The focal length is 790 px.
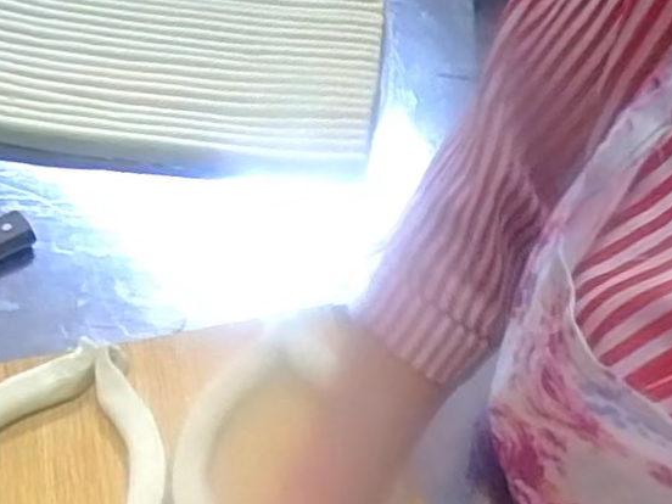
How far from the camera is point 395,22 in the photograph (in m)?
0.848

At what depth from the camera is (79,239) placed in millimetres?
620

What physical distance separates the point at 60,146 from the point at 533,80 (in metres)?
0.462

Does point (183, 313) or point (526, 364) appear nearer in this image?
point (526, 364)

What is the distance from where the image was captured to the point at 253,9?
0.825 meters

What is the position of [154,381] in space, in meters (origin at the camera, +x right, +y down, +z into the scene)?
(-0.124, 0.088, 0.529)

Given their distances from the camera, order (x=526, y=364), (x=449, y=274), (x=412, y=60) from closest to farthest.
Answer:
(x=526, y=364) → (x=449, y=274) → (x=412, y=60)

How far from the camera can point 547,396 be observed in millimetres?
208

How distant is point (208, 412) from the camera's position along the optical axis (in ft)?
1.675

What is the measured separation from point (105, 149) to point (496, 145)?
1.380ft

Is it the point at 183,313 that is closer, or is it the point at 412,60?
the point at 183,313

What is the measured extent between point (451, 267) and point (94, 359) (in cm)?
26.4

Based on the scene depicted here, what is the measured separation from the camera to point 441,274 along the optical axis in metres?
0.370

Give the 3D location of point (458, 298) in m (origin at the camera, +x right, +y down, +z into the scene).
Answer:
(0.056, 0.022, 0.372)

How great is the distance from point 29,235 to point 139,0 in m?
0.333

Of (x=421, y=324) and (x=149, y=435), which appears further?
(x=149, y=435)

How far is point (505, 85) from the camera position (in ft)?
1.133

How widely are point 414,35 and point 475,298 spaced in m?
0.531

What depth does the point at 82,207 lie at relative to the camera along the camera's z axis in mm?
641

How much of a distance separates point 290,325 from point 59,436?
0.169m

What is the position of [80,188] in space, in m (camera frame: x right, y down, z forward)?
(-0.214, -0.054, 0.649)

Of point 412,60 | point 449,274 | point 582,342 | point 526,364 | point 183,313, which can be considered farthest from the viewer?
point 412,60

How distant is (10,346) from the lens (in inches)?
21.27
